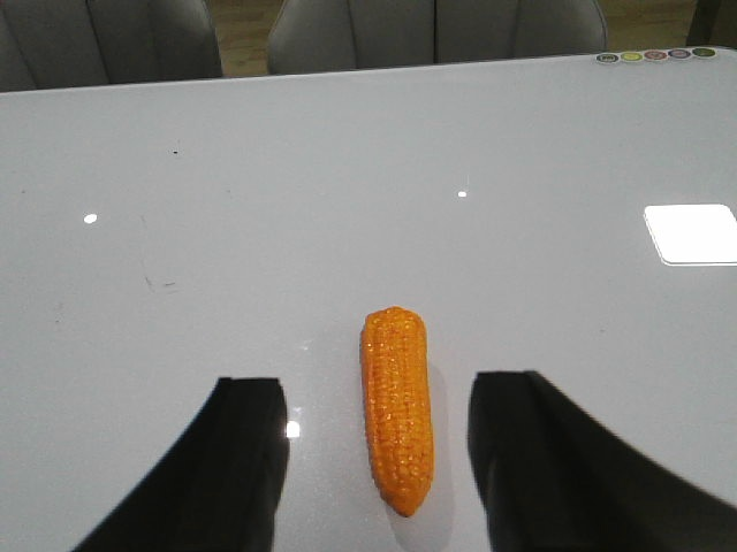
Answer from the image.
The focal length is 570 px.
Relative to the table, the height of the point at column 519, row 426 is 24.8 cm.
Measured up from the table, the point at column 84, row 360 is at 0.0 cm.
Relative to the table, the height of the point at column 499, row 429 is 24.9 cm.
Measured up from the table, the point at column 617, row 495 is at 25.9 cm.
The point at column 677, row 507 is 26.0 cm above the table.
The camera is 33.5 cm above the table.
